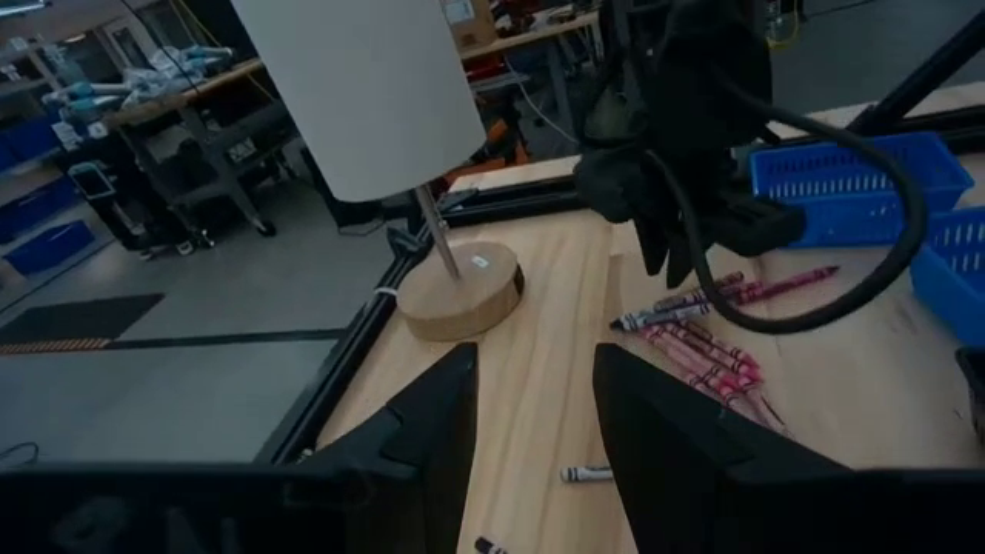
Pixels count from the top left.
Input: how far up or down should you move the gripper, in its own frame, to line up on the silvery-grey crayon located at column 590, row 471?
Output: 184 mm down.
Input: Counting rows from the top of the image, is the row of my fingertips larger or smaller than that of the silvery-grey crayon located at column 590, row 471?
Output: Smaller.
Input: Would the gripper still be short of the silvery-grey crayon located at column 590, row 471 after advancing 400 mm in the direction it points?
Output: No.
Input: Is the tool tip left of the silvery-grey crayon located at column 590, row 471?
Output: Yes.
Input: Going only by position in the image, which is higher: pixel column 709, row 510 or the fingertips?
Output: The fingertips.
